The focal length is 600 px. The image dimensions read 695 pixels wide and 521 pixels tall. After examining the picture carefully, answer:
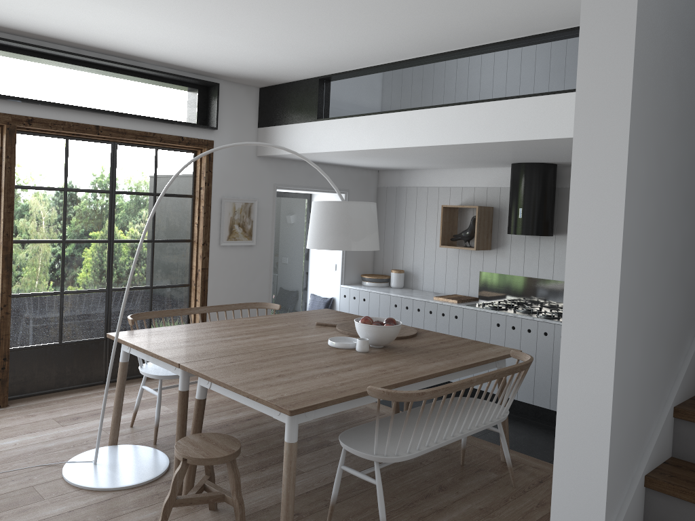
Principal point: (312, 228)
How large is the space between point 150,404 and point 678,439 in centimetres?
377

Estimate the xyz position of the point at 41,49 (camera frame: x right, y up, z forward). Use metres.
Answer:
(-2.11, 1.39, 4.65)

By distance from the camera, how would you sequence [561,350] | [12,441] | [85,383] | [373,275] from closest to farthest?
1. [561,350]
2. [12,441]
3. [85,383]
4. [373,275]

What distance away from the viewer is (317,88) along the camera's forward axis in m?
5.49

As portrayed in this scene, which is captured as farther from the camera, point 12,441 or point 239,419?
point 239,419

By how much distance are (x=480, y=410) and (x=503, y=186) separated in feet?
10.3

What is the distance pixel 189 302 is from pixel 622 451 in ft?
14.7

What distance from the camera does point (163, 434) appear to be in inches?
166

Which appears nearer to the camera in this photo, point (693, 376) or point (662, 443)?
point (662, 443)

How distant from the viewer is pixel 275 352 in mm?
3645

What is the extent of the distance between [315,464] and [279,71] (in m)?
3.30

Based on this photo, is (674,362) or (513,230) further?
(513,230)

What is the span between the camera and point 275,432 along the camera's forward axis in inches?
171

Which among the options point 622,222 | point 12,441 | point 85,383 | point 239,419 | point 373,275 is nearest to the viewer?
point 622,222

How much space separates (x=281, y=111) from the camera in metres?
5.87

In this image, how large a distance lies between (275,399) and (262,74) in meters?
3.53

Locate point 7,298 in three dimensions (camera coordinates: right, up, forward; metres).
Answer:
(-2.34, -0.53, 4.59)

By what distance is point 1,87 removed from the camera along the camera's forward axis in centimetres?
461

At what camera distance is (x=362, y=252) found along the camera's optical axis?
7.32 metres

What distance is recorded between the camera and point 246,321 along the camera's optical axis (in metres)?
4.60

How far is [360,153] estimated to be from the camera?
5.41 meters

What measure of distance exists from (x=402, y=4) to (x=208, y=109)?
9.20ft

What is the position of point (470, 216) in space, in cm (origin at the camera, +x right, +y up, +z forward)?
(170, 13, 648)
